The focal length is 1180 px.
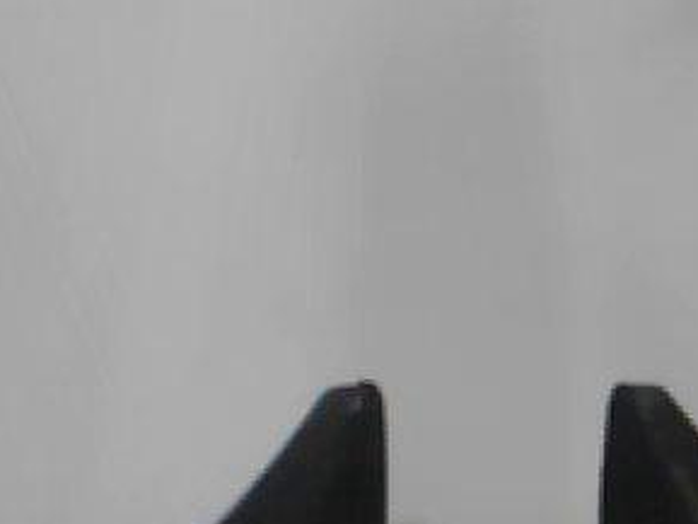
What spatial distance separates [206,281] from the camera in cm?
35.7

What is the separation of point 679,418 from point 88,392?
0.257 meters

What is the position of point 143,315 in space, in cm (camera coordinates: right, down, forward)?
(-5.9, 1.5, 35.3)

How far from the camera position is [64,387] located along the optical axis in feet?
1.123

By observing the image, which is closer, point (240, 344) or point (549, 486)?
point (549, 486)

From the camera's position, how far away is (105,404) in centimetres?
33.7

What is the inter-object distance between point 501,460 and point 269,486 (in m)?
0.216

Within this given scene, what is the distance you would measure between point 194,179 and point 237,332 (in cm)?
6.2

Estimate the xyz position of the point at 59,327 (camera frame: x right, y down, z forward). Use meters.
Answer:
(-0.083, 0.018, 0.355)

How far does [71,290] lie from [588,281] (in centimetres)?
15.2

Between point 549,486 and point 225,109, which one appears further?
point 225,109

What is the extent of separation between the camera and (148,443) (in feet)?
1.075

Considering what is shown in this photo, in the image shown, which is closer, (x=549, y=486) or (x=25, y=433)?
(x=549, y=486)

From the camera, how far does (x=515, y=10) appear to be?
409mm

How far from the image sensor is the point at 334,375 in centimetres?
33.1

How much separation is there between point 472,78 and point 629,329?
11.1 centimetres

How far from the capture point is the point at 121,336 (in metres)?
0.349

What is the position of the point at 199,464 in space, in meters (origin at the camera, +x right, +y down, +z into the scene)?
(-0.038, 0.052, 0.321)

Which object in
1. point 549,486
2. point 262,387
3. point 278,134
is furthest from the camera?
point 278,134

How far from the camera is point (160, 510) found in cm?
31.5

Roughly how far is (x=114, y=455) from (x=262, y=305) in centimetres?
5.7

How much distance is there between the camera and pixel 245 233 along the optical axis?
0.366 metres

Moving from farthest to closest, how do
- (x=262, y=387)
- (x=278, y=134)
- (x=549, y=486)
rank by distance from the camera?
(x=278, y=134) > (x=262, y=387) > (x=549, y=486)
